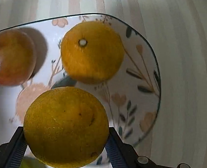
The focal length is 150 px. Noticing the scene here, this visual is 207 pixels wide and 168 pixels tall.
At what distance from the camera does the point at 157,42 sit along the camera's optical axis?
0.177m

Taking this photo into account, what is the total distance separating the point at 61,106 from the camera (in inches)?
3.40

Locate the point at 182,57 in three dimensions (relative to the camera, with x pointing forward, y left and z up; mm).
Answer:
(172, -102, 33)

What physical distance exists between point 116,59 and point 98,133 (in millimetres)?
64

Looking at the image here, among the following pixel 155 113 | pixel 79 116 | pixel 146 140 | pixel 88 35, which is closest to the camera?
pixel 79 116

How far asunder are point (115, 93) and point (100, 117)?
71 mm

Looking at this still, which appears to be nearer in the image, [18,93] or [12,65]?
[12,65]

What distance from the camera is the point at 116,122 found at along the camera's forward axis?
0.516 ft

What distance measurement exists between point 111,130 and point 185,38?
15.8cm

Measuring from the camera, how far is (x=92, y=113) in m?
0.092

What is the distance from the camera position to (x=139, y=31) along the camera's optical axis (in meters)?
0.180

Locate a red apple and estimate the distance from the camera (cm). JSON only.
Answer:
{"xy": [8, 58], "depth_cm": 12.3}

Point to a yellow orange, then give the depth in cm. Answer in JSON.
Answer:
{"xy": [92, 52], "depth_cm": 11.5}

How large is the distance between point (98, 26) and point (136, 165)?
0.107 m

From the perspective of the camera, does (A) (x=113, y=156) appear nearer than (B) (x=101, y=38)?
Yes

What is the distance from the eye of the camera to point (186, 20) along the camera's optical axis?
17.9 cm

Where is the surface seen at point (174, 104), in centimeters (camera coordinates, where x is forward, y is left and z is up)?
(16.6, -8.5, -2.2)

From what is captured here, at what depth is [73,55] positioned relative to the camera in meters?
0.118

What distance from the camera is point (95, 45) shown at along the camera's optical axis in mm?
115
